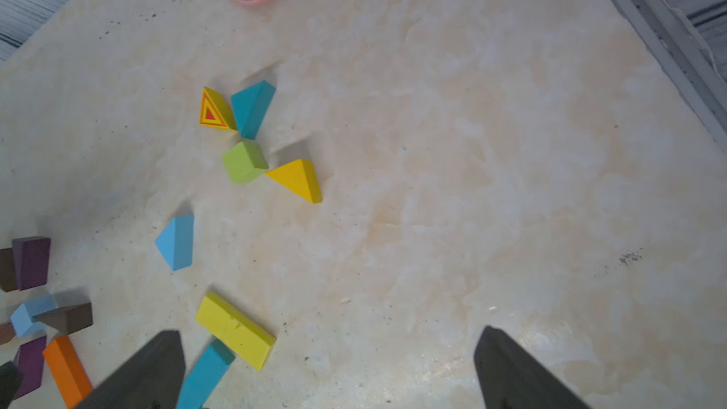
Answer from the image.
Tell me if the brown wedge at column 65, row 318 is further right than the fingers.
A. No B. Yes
A

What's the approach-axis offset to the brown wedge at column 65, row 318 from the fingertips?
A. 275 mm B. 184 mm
B

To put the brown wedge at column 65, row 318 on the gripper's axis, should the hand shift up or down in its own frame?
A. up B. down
B

